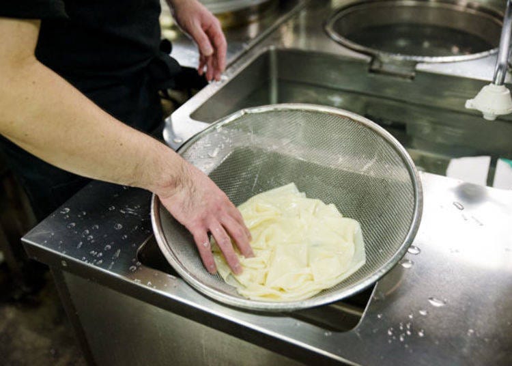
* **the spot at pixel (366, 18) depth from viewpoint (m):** 1.777
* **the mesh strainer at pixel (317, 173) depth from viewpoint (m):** 1.218
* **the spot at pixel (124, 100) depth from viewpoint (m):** 1.296
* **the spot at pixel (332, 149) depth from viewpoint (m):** 1.218
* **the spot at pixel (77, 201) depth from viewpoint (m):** 1.138
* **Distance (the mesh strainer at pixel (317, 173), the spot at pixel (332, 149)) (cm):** 4.7
